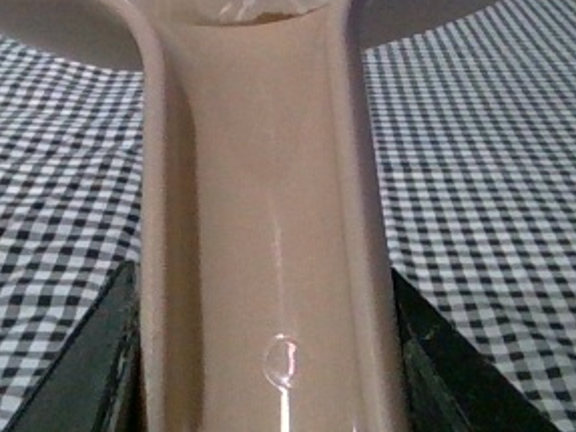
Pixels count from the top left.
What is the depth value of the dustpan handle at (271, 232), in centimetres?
10.0 cm
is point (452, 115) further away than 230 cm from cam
No
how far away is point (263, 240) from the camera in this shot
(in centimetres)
10.0 cm
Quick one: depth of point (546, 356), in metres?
0.637 m
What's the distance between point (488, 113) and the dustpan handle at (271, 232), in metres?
0.997 m
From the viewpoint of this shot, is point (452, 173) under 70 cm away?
No
